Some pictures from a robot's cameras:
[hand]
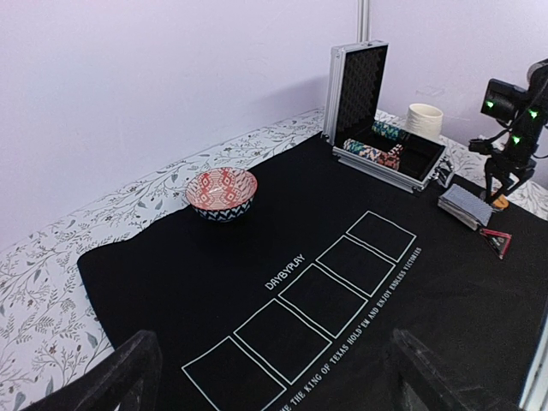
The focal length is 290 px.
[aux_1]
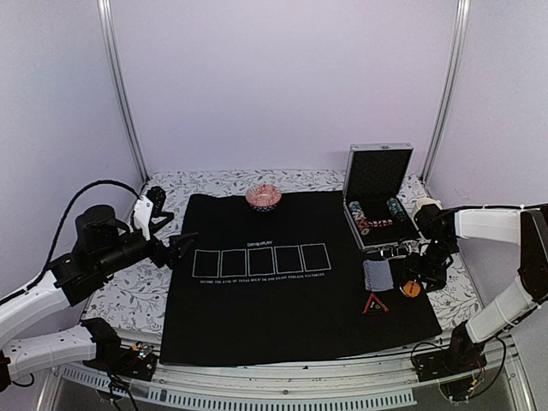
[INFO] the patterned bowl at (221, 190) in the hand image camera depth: 20 inches
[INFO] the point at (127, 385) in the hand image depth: 3 inches
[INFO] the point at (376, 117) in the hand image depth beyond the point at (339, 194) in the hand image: 11 inches
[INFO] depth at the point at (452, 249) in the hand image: 16 inches
